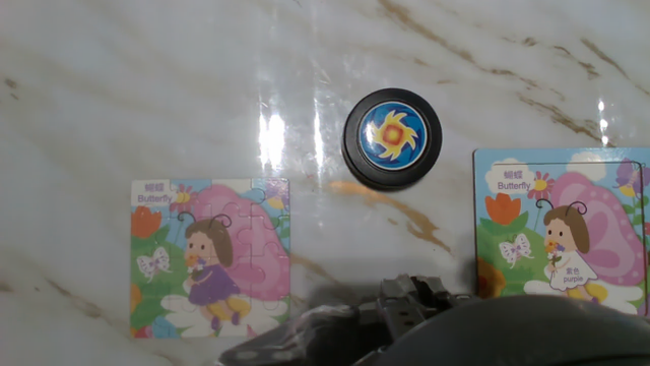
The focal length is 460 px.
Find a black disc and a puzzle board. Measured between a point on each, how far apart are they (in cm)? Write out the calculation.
Black disc: at (393, 130), depth ≈ 33.5 cm
Puzzle board: at (210, 224), depth ≈ 35.6 cm
Difference in the image plane ≈ 15.5 cm
Depth difference = 35.6 − 33.5 = 2.1 cm
Straight-line distance = √(difference in the image plane² + depth difference²) = √(15.5² + 2.1²) = 15.6 cm
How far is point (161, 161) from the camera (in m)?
0.359
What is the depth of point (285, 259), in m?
0.358
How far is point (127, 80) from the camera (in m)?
0.361
